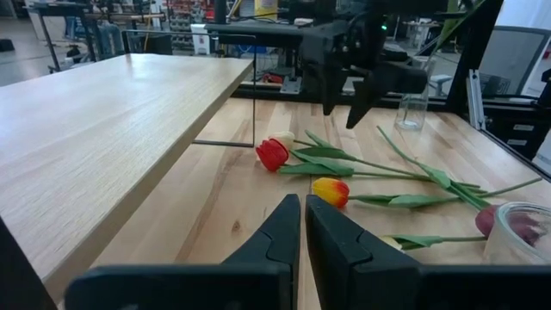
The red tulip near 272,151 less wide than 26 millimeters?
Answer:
no
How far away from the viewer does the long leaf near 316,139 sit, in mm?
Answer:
492 millimeters
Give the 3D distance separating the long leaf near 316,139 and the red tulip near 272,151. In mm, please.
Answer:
116 millimeters
